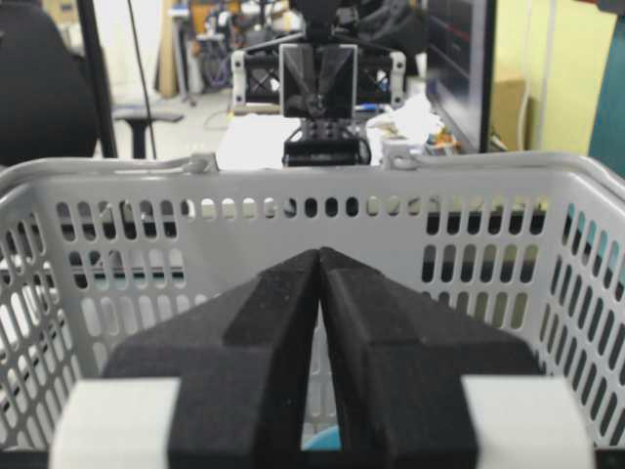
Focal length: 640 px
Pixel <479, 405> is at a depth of 7.8 cm.
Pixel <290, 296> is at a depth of 11.1 cm.
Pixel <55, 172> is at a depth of 44.4 cm.
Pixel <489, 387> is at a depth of 7.8 cm.
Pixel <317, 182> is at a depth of 44.0 cm.
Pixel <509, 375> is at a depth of 7.8 cm.
